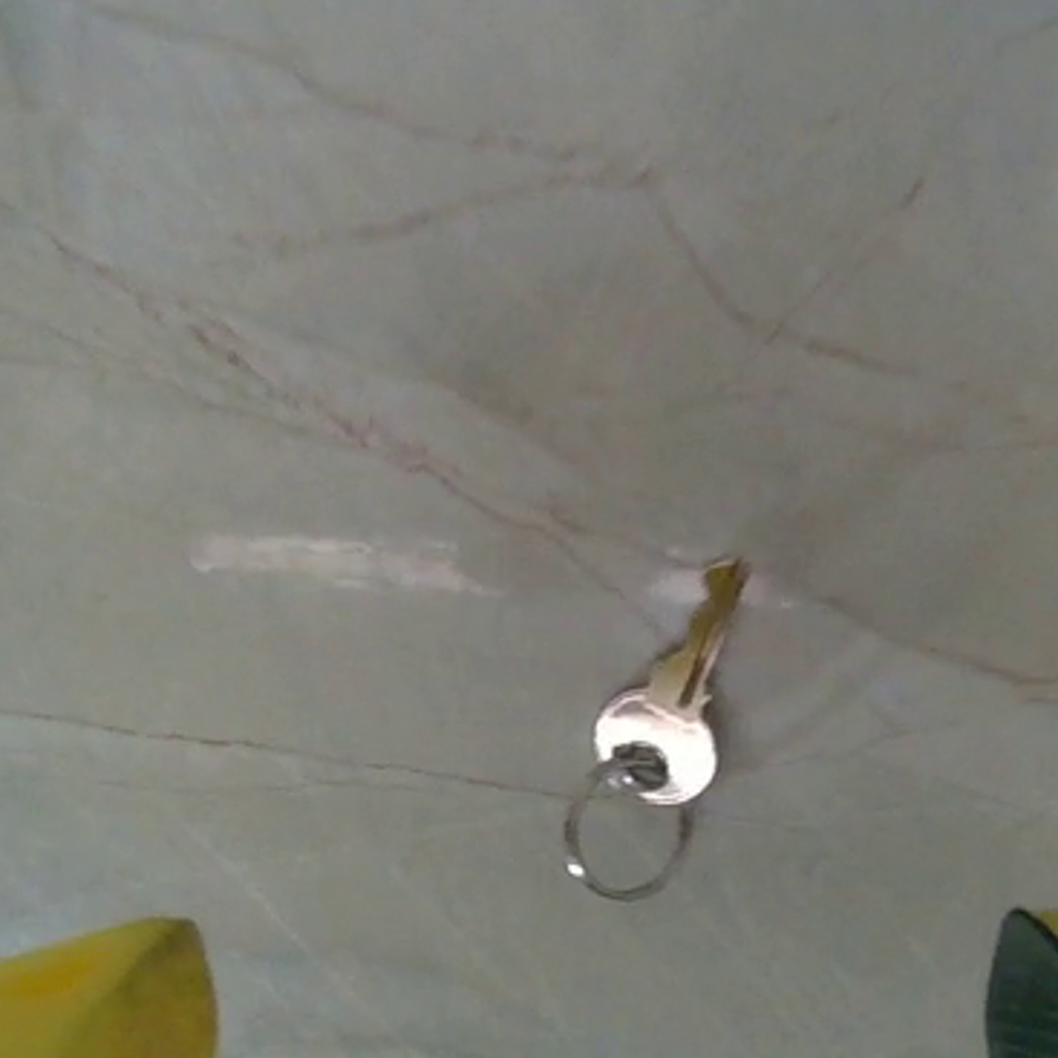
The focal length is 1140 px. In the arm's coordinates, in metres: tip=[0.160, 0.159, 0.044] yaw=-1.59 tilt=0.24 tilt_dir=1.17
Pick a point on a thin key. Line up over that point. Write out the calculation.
Thin key: at (676, 684)
Spot straight below the gripper: (668, 755)
Offset right in the picture ≈ 0.001 m
Offset up in the picture ≈ 0.009 m
Picture right, in the arm's axes = (cos(yaw), sin(yaw)) = (cos(-1.59), sin(-1.59)) = (-0.019, -1.000)
Picture up, in the arm's axes = (-sin(yaw), cos(yaw)) = (1.000, -0.019)
Move = offset right × picture right + offset up × picture up = 0.001 × (-0.019, -1.000) + 0.009 × (1.000, -0.019) = (0.009, -0.001) m
Goal = tip + move = (0.160, 0.159) + (0.009, -0.001) = (0.169, 0.158) m
Distance to move = √(0.009² + (-0.001)²) = 0.009 m
Lined up before moving (within 0.02 m)? 0.009 < 0.02, so yes
